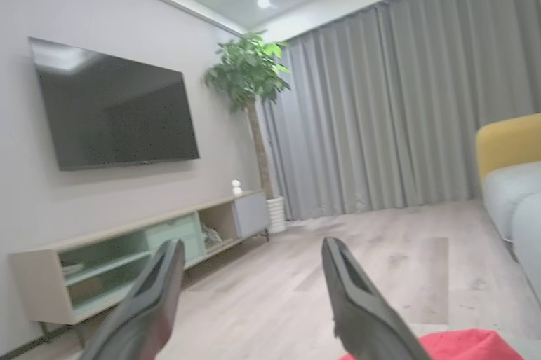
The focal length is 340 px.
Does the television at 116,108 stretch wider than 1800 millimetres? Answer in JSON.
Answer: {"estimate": false}
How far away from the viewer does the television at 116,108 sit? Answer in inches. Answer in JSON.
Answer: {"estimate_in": 88.6}
